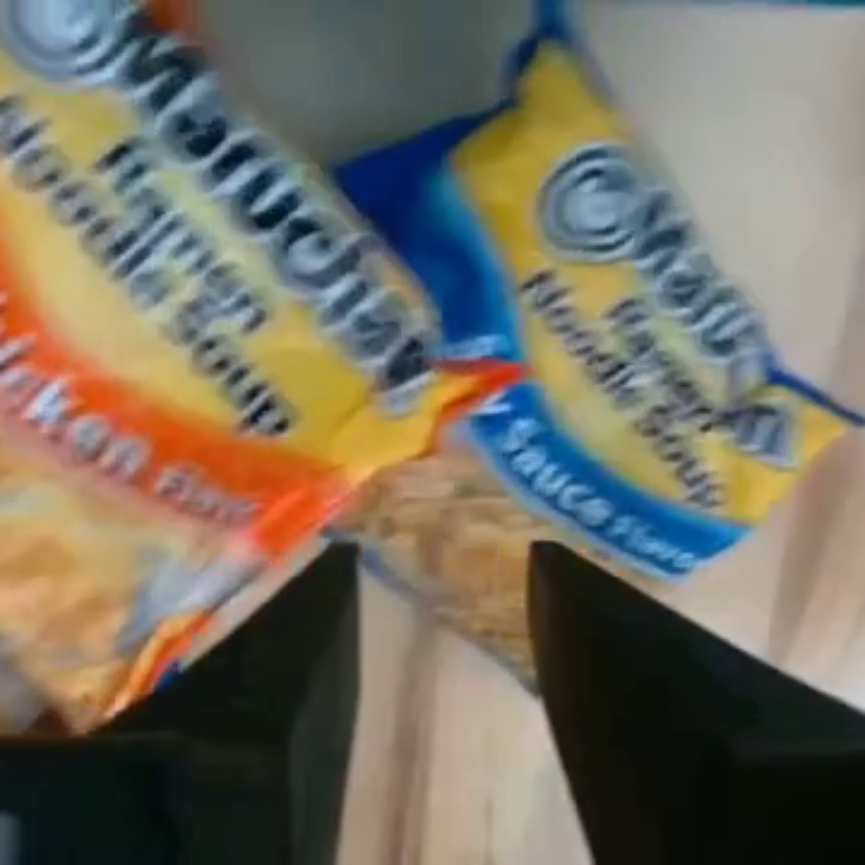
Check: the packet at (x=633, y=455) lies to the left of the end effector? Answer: Nope.
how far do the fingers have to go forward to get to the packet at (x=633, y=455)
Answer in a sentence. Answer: The approach-axis offset between the TCP and the packet at (x=633, y=455) is 6.6 cm.
